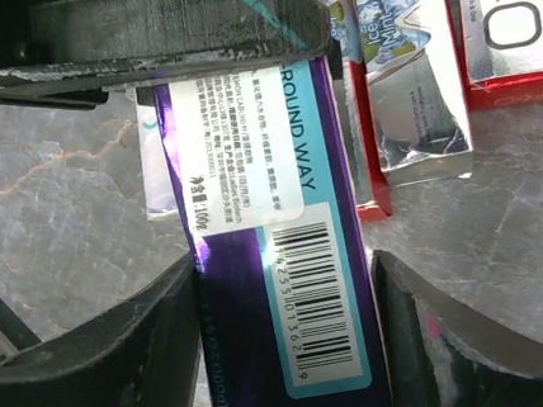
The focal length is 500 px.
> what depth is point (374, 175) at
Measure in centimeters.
25.3
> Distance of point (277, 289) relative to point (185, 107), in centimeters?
5.4
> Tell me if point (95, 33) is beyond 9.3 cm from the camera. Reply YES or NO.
YES
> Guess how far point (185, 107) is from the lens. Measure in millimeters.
132
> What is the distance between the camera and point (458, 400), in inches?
3.0
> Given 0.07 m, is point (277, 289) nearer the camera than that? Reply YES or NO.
NO
